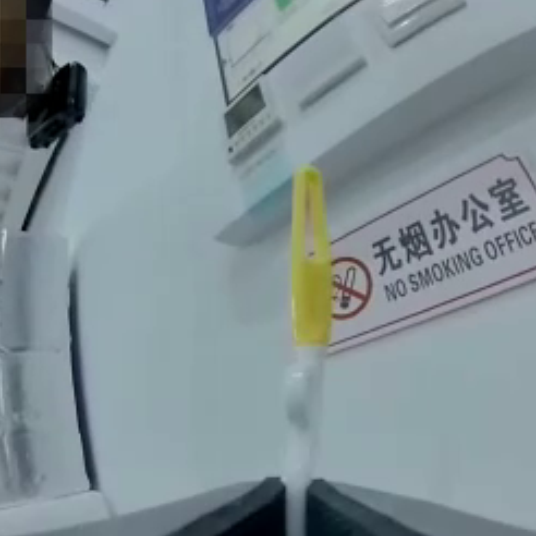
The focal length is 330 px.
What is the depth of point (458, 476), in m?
0.249
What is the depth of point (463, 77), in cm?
23.3
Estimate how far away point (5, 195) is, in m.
1.564
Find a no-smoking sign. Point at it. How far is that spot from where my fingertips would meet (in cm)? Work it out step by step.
Where the fingertips would meet: pixel (275, 472), depth: about 10.7 cm
No-smoking sign: pixel (351, 288), depth: about 33.0 cm
Ahead = object depth - fingertip depth = 33.0 - 10.7 = 22.3 cm
Right of the fingertips: about 6.4 cm
Down from the fingertips: about -8.3 cm
Total distance = sqrt(ahead^2 + right^2 + down^2) = sqrt(22.3^2 + 6.4^2 + (-8.3)^2) = 24.6 cm
